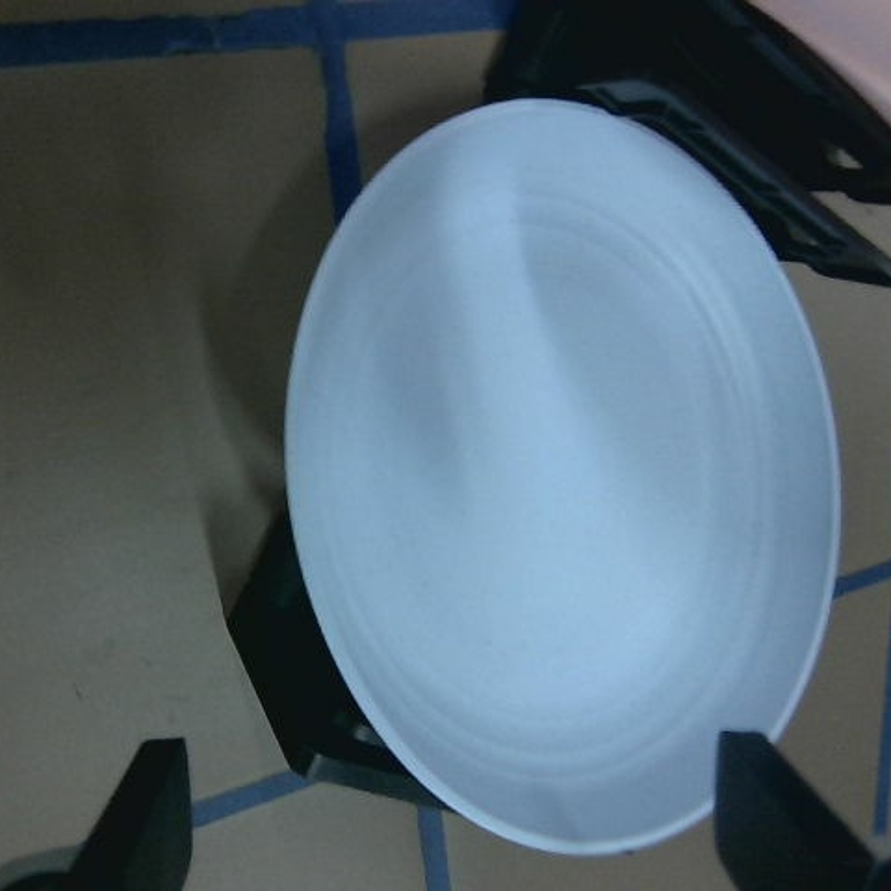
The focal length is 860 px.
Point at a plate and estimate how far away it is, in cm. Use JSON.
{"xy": [565, 464], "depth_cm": 27.4}
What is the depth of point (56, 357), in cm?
23.0
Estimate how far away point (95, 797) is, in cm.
26.4
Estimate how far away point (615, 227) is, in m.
0.260
